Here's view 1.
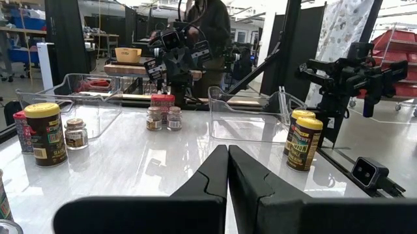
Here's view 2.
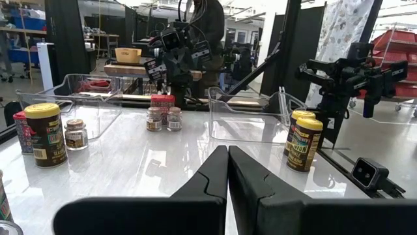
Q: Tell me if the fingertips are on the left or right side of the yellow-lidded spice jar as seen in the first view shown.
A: Left
